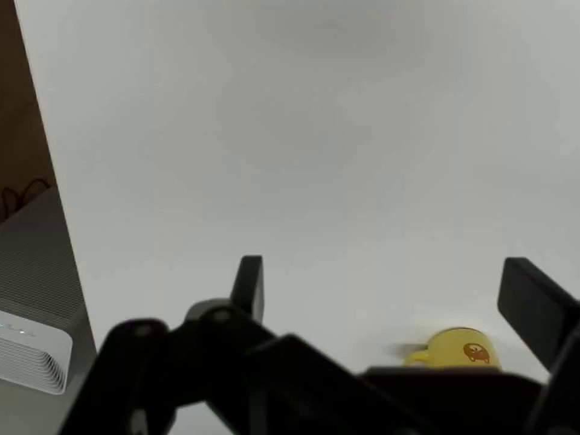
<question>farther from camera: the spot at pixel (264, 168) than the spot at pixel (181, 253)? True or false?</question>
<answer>False.</answer>
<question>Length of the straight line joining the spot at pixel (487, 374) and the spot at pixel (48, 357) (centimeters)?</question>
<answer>Somewhere around 121.6 cm.</answer>
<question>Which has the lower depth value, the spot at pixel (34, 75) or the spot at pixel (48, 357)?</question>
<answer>Going with the spot at pixel (34, 75).</answer>
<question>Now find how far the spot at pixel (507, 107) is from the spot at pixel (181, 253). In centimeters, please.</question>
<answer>My estimate is 40.0 cm.</answer>
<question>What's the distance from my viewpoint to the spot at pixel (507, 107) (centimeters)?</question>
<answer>I'd say 42.1 cm.</answer>
